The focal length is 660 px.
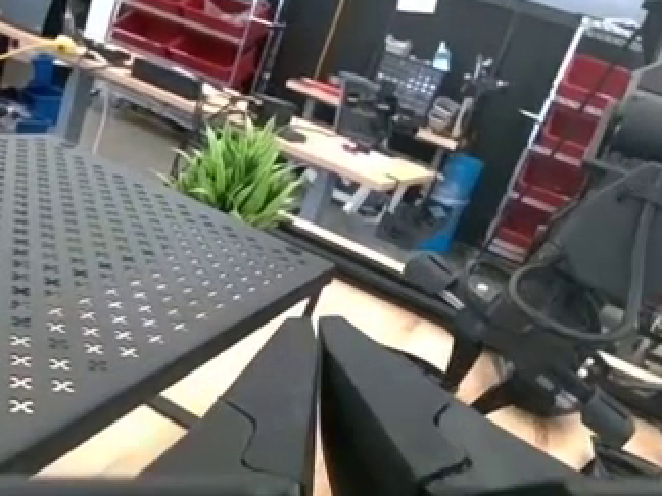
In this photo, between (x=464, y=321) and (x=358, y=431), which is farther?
(x=464, y=321)

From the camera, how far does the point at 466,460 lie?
6.3 cm

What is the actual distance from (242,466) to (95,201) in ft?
0.968

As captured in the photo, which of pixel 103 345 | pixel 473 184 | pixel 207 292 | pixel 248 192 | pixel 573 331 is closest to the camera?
pixel 103 345

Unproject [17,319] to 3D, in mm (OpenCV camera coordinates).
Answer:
(-99, 23, 199)

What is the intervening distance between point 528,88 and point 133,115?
255.1 cm

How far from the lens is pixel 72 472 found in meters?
0.335

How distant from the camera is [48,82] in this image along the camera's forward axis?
3.264 metres

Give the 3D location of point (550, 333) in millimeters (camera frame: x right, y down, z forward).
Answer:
(130, 51, 411)

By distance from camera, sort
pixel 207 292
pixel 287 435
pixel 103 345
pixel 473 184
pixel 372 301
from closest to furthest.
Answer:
pixel 287 435 → pixel 103 345 → pixel 207 292 → pixel 372 301 → pixel 473 184

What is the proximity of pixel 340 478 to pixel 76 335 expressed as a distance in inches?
5.52

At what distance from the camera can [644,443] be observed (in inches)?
25.10

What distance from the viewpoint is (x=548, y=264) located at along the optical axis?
0.416 m

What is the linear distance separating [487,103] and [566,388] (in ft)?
13.947

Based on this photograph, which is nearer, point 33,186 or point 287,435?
point 287,435

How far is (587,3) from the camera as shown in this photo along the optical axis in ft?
14.619

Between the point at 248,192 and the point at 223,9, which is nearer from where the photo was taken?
the point at 248,192

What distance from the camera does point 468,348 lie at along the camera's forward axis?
47.3cm

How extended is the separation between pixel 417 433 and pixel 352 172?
2366mm

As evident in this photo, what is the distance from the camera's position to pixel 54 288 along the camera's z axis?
0.742 ft

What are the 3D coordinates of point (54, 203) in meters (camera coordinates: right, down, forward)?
(-0.133, -0.022, 0.305)

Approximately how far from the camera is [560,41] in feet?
14.435

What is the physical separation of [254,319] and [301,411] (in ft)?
0.660
